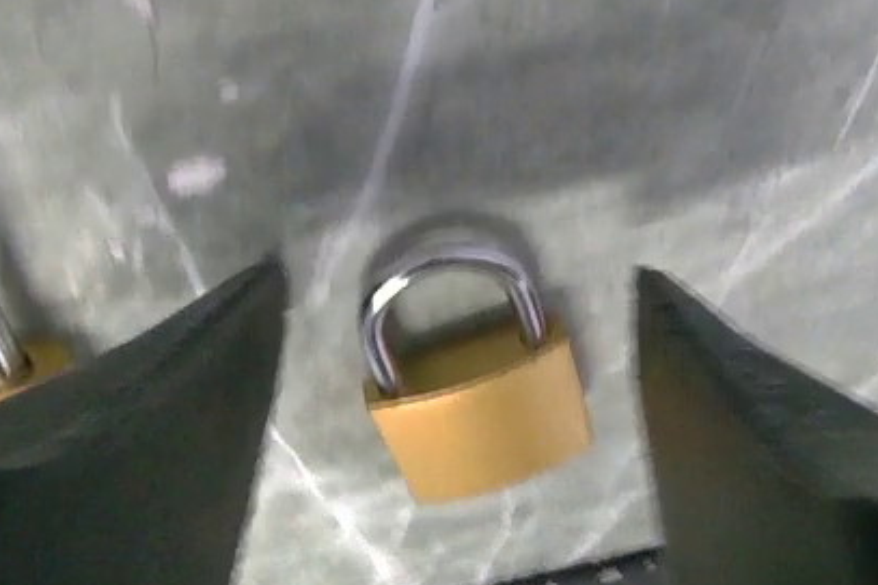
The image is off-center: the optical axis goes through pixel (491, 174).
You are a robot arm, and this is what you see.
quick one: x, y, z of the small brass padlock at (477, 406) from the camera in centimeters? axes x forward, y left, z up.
(16.3, 0.2, -4.1)
